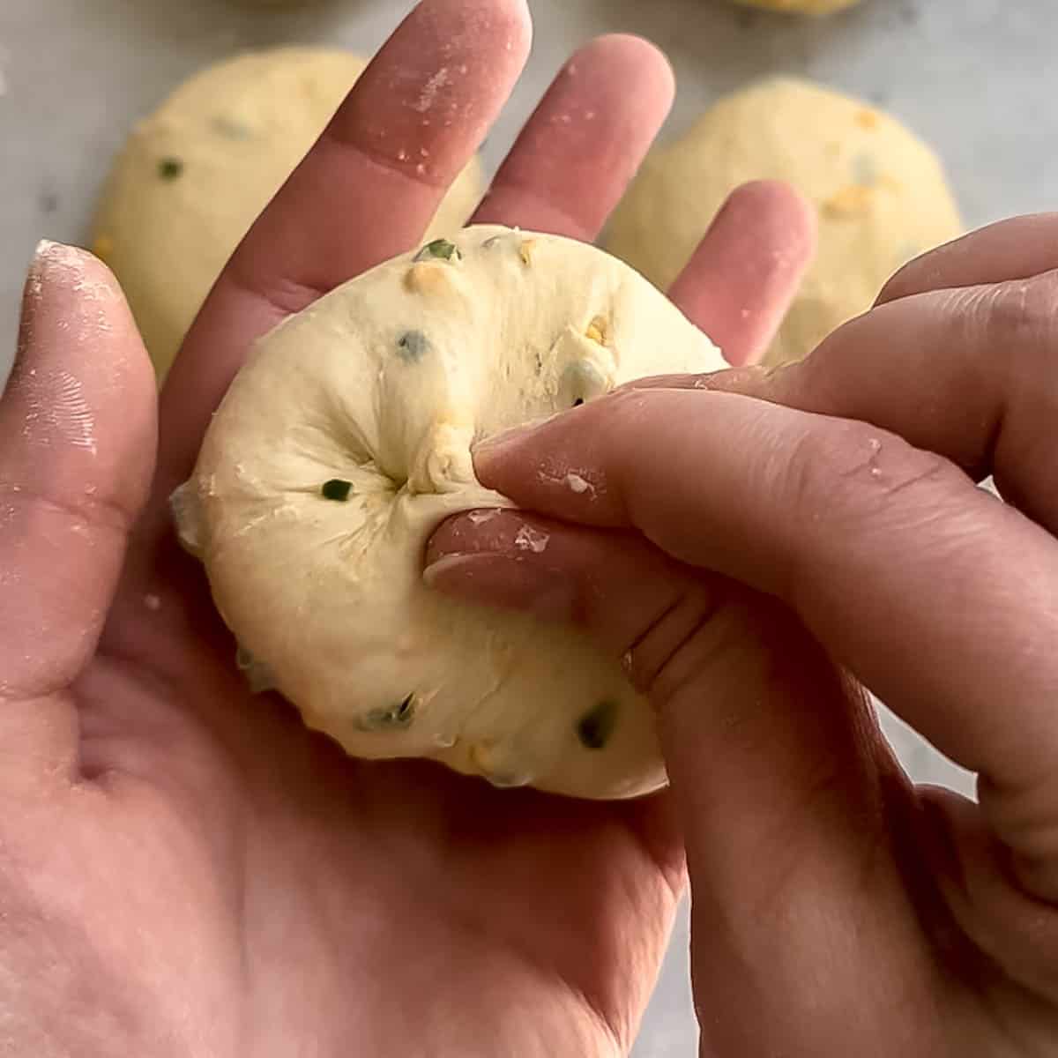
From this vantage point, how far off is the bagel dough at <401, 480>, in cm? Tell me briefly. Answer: About 27.5 cm from the camera.
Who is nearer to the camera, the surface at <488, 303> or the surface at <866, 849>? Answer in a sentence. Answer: That's the surface at <866, 849>.
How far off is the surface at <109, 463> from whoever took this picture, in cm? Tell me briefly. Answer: About 26.3 cm.
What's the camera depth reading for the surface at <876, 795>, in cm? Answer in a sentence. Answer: The camera is 23.8 cm from the surface at <876, 795>.
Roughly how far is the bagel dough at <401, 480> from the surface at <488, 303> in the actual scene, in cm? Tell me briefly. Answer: 2.8 cm or so.
